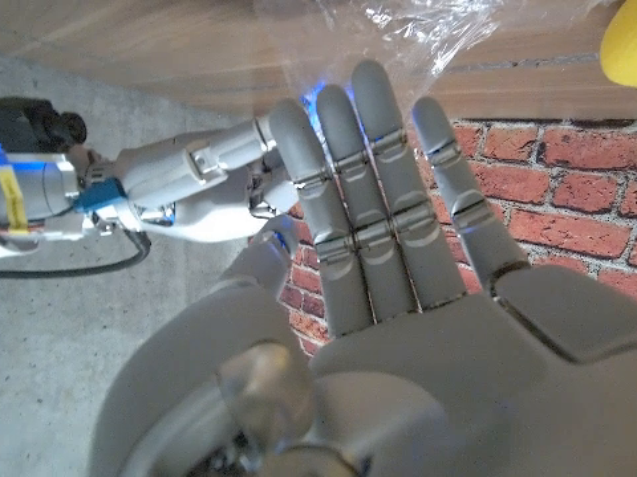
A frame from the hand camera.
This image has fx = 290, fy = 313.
Prompt: Taking pixel (547, 213) as the closer one, how much farther is pixel (118, 134) in inches?
Response: 12.5 in.

Prompt: Where along the depth axis is pixel (140, 135), counting from the camera in inches?
Response: 33.8 in.

Prompt: How far is pixel (187, 41) from where the picture was taken in inches?
Response: 16.4 in.

Prompt: Which is nearer to us in this shot, pixel (216, 245) or pixel (70, 97)?
Response: Pixel (70, 97).

Prompt: So how far away from us is pixel (85, 105) in this picture in inches?
Response: 30.1 in.

Prompt: How far off is pixel (216, 245) from pixel (547, 213) in inches?
Response: 38.5 in.

